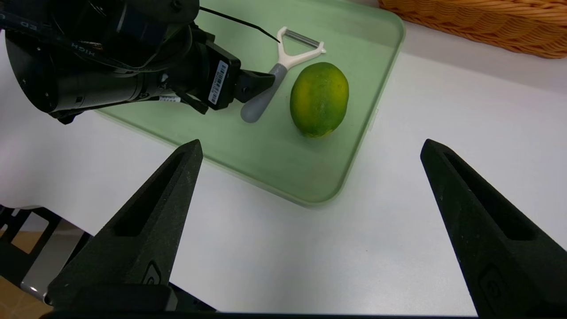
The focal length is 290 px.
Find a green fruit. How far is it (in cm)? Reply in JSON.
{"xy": [320, 91], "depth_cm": 29.2}
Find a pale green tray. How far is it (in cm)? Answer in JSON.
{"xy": [296, 165], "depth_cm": 34.0}
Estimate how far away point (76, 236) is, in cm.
46.2
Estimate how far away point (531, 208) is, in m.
0.29
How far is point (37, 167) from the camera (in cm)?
39.9
